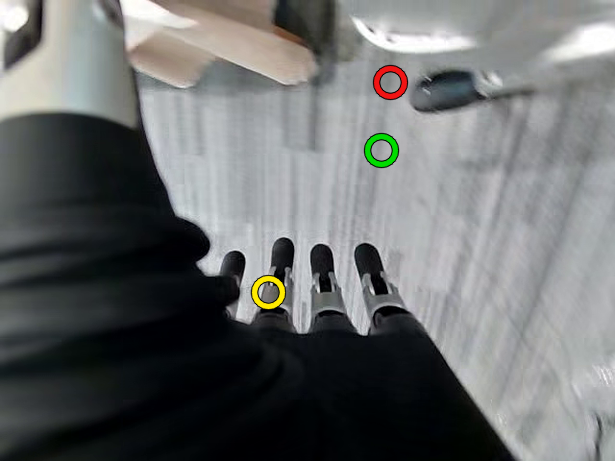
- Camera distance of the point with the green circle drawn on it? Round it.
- 61 cm
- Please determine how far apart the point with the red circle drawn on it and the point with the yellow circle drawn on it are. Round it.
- 55 cm
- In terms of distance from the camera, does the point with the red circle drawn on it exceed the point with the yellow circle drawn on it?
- Yes
